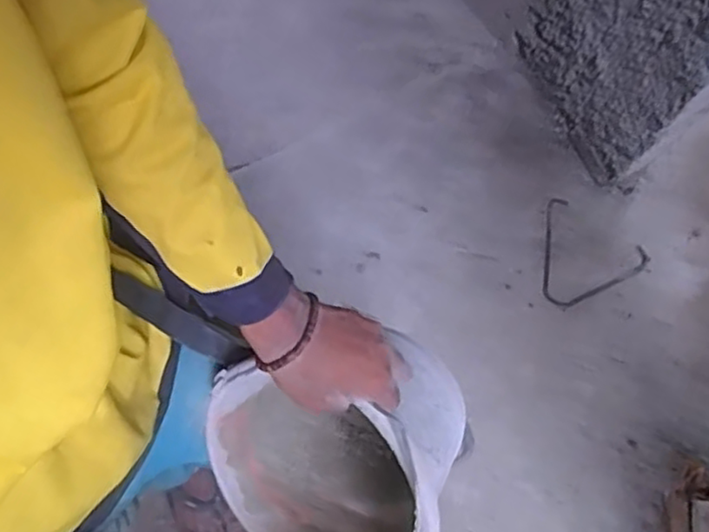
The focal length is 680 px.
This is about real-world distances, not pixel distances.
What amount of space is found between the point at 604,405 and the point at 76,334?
112.8 centimetres

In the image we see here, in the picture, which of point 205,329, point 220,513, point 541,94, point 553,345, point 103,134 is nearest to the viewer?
point 103,134

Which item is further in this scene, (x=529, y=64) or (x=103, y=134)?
(x=529, y=64)

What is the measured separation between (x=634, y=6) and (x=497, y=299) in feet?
1.860

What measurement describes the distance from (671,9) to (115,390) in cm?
102.1

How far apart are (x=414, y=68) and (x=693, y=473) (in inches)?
38.60

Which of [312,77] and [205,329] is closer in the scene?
[205,329]

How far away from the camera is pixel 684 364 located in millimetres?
1307

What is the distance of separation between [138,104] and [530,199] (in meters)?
1.135

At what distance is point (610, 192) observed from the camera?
1.405 metres

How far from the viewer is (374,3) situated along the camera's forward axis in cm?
157.6

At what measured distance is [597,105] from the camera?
1.330 meters

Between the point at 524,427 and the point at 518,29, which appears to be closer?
the point at 524,427

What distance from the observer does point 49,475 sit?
42.8 cm

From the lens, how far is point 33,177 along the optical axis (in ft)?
0.938

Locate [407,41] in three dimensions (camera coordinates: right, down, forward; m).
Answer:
(0.121, -0.510, 1.543)

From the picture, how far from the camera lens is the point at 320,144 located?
1441mm

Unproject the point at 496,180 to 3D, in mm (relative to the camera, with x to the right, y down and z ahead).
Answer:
(296, -178, 1416)

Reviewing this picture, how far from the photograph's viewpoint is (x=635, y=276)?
1.369m

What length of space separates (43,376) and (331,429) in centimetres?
41.4

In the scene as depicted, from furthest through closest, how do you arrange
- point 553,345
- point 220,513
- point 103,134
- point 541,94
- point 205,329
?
point 541,94 > point 553,345 > point 220,513 > point 205,329 > point 103,134

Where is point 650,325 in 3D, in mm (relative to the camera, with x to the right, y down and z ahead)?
(580, 117, 1338)

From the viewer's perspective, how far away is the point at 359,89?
150.5 cm
